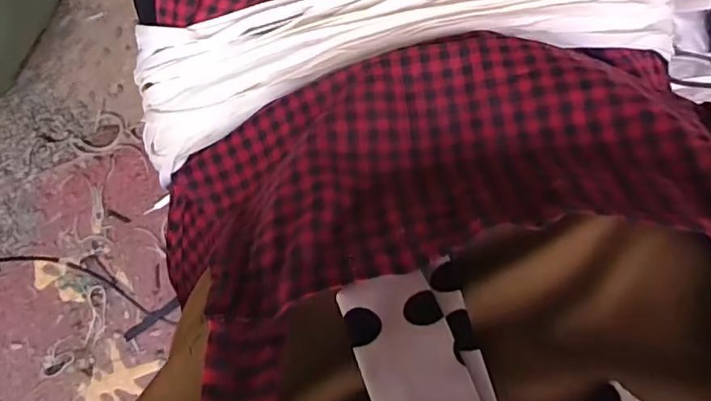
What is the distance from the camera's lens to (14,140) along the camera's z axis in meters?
0.78

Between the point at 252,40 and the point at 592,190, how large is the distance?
0.22 metres

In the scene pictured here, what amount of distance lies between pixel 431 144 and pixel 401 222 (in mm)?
58

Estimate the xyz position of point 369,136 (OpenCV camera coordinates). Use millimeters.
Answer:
(6, -32, 282)

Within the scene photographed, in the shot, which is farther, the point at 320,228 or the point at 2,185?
the point at 2,185

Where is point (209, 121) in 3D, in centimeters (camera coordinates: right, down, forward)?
(-9.3, -5.0, 35.8)

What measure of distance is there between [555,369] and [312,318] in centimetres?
8.4

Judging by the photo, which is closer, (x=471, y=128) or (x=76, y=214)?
(x=471, y=128)

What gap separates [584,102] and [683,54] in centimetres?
54.5

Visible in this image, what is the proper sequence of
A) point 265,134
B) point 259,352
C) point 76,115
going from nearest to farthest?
point 259,352, point 265,134, point 76,115

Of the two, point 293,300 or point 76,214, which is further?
point 76,214

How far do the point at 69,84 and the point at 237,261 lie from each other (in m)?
0.65

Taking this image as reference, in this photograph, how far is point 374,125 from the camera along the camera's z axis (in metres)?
0.28

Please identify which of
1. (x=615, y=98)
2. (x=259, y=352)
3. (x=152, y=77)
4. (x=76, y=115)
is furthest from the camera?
(x=76, y=115)

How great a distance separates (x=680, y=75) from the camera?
73.8 cm

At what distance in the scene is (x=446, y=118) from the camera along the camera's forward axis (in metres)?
0.29

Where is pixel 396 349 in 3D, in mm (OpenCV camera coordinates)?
(13, 50, 203)

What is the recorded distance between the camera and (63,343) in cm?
83.5

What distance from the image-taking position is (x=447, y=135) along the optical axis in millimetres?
284

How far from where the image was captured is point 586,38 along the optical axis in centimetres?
33.1

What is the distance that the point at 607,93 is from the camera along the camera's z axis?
27.1 cm

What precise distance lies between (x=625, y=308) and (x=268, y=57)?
0.24 metres

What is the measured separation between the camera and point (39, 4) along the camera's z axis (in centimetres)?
66.7
